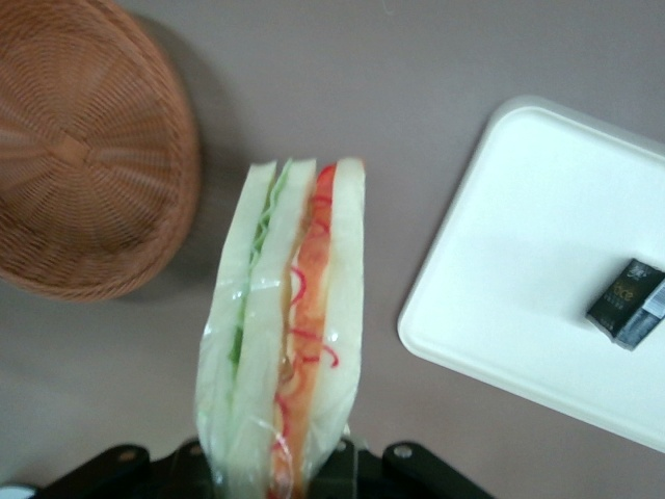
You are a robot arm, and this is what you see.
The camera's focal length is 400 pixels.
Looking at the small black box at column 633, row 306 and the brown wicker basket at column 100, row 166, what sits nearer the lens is the small black box.
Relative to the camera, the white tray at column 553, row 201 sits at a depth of 379 mm.
